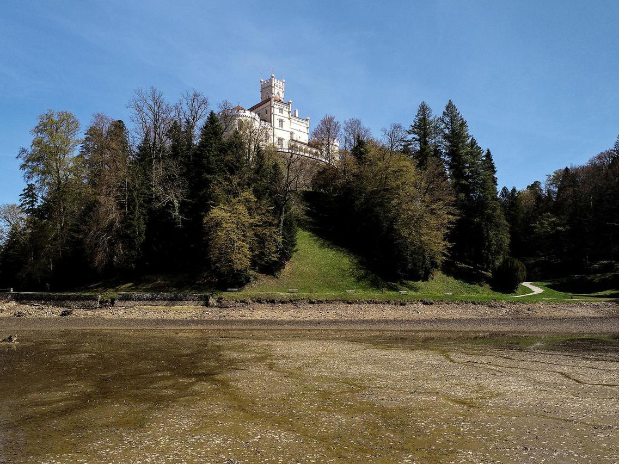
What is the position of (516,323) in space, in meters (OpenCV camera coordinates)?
(15.91, 7.08, 29.59)

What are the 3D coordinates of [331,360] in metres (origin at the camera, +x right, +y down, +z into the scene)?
(0.88, 5.22, 15.39)

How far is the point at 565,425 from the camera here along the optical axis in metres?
8.38

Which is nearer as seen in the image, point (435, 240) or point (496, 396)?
point (496, 396)

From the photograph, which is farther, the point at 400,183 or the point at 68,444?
the point at 400,183

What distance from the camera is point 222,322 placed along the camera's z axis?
1100 inches

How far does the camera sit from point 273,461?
6.14 metres

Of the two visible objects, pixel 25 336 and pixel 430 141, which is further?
pixel 430 141

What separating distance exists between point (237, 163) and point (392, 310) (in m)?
23.9

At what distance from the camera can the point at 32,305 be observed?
101 feet

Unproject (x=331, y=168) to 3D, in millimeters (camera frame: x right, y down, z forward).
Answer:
(3343, -9555, 57218)

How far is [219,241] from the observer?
34.9 meters

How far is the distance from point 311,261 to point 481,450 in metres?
38.0

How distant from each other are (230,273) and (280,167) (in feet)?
68.0

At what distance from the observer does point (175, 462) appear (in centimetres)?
599

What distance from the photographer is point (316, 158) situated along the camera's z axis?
65.6 m

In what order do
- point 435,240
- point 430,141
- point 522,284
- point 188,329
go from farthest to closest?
point 430,141
point 522,284
point 435,240
point 188,329

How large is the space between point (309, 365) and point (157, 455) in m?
8.49

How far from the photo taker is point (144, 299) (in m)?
31.1

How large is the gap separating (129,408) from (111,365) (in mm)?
5585

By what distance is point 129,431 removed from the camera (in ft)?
24.2

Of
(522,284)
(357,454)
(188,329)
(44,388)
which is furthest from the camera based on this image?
(522,284)

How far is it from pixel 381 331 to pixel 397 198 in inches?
865
